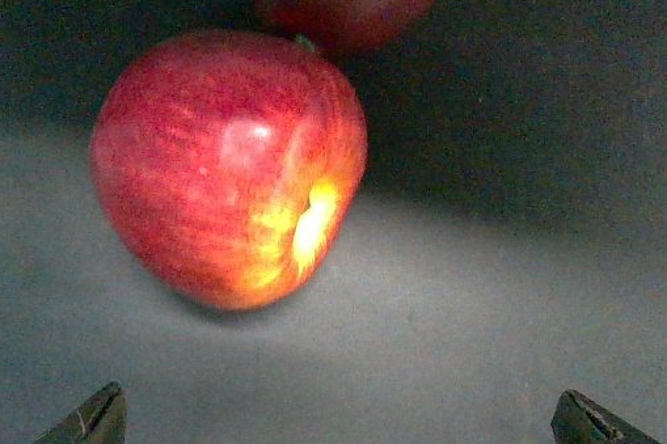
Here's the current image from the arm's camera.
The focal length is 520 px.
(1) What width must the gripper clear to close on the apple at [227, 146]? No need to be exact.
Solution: 3 inches
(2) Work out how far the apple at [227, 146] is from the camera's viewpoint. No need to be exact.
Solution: 5 inches
